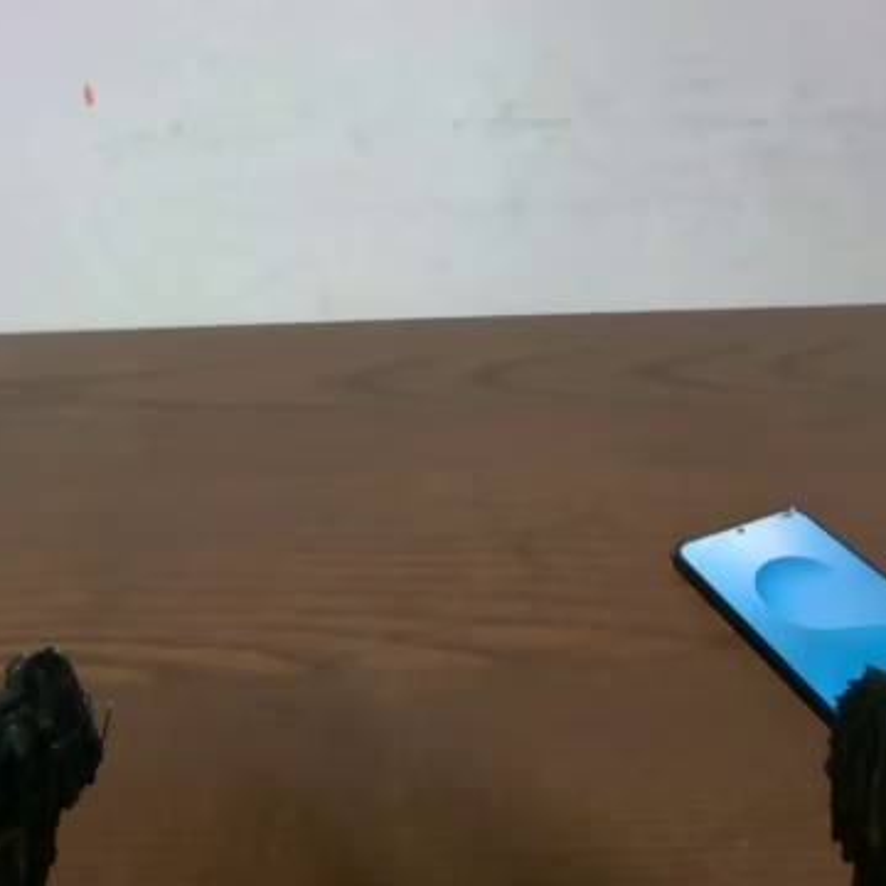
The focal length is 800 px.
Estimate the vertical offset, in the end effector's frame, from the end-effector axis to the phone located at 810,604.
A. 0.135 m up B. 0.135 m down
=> B.
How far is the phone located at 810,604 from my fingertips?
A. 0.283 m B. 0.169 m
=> A.
